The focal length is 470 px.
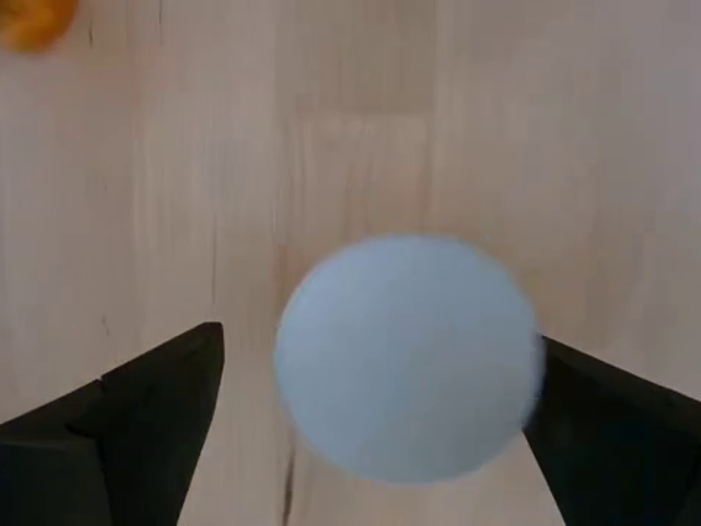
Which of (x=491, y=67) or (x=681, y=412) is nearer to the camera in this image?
(x=681, y=412)

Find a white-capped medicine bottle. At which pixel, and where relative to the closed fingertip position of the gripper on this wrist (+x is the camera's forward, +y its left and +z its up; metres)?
[406,358], offset (-0.028, -0.006, 0.004)

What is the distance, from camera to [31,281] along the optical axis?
0.153 metres

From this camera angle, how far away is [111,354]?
154 mm

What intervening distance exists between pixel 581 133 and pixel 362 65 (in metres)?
0.067

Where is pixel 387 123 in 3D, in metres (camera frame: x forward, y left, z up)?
(0.143, -0.011, 0.042)

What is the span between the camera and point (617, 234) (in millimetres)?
142

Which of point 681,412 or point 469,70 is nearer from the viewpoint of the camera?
point 681,412

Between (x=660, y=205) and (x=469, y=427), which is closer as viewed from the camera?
(x=469, y=427)

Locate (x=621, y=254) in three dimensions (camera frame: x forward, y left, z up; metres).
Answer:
(0.143, -0.079, 0.002)

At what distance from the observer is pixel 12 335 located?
0.155 metres

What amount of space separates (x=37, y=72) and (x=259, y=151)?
7.8cm

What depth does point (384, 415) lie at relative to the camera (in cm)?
8.2

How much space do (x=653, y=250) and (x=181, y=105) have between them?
0.485ft

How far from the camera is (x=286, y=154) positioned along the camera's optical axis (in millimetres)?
145

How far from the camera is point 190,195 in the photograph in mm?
148

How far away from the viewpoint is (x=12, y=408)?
158mm
